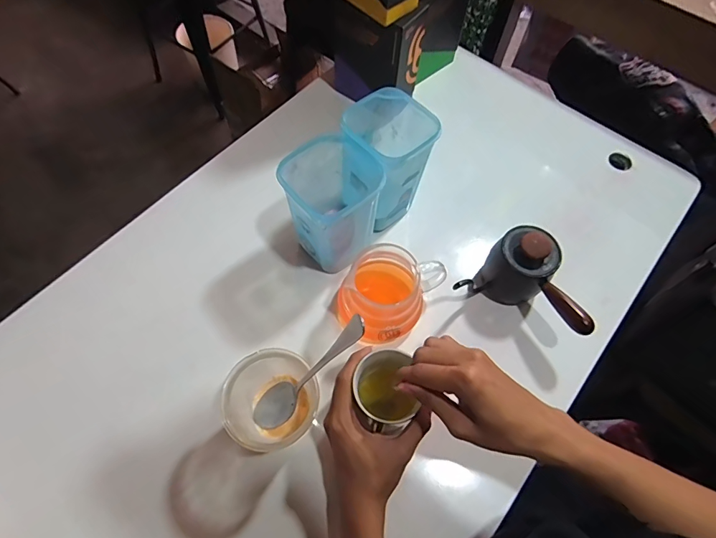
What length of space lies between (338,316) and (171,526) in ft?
0.93

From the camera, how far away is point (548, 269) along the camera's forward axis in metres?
0.47

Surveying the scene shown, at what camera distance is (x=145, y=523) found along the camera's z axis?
0.43m

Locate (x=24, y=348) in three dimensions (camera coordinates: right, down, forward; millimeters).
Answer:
(-416, 100, 519)

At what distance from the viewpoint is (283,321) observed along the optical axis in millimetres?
521

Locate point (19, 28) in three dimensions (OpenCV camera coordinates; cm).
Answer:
(-131.0, -92.9, 162.4)

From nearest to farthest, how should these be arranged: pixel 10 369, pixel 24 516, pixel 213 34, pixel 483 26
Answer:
pixel 24 516
pixel 10 369
pixel 483 26
pixel 213 34

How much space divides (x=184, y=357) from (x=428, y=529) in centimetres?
33.0

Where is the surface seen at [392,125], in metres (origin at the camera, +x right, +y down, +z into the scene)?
(0.043, -0.181, 0.527)

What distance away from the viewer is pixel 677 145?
769mm

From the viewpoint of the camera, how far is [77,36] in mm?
1681

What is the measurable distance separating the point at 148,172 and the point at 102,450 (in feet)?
5.18

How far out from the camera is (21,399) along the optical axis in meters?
0.50

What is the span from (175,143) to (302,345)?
160.6cm

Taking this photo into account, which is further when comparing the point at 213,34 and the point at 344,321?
the point at 213,34

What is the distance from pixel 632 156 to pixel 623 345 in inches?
19.67

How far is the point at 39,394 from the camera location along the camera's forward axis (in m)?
0.51

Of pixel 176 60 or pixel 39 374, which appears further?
pixel 176 60

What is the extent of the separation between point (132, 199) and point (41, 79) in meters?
0.59

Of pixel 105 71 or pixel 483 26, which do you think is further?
pixel 105 71

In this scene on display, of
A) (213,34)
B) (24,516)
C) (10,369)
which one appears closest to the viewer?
(24,516)

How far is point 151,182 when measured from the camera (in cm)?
176.9

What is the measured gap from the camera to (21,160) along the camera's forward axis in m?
1.64
